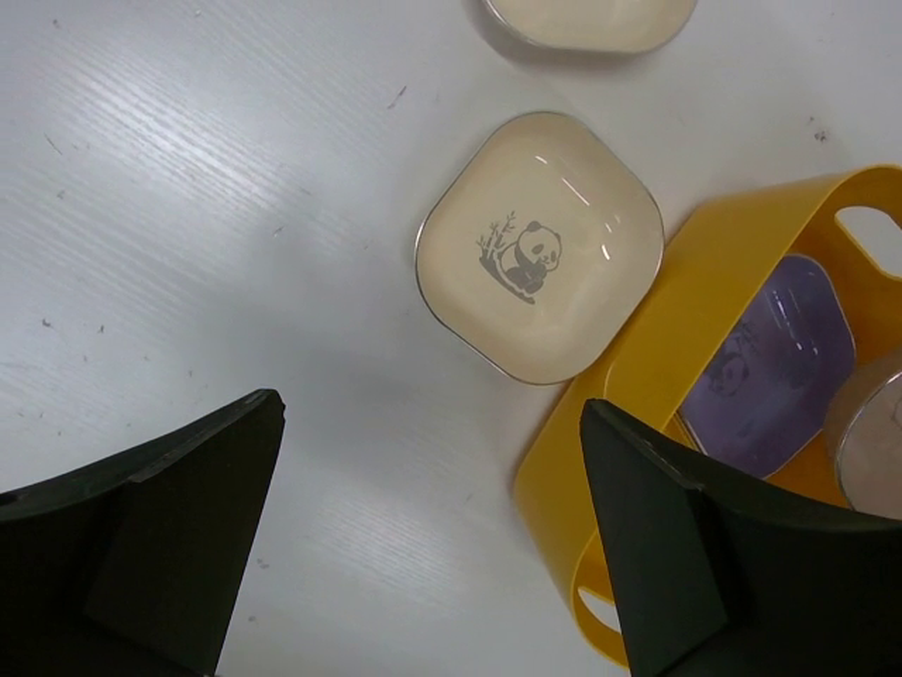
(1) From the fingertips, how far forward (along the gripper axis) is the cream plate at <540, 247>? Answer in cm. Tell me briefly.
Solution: Roughly 19.7 cm ahead of the tips.
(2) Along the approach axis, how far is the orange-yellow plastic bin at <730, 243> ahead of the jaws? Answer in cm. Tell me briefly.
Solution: I'd say 16.6 cm.
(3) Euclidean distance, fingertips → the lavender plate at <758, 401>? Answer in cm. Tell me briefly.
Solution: Estimated at 34.0 cm.
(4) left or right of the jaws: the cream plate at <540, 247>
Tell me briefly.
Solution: It's right for the cream plate at <540, 247>.
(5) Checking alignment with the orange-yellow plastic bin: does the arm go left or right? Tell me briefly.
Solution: Easy: right.
